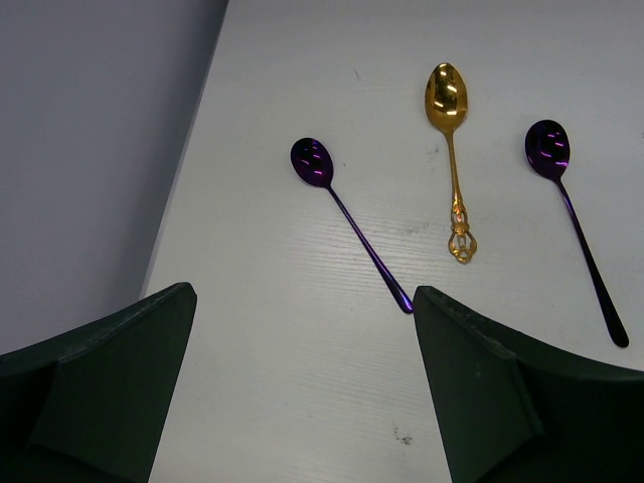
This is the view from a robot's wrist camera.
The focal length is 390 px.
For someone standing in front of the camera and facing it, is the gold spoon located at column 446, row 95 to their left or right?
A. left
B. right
A
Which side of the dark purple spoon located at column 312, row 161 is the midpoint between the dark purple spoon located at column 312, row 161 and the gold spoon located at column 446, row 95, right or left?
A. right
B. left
A
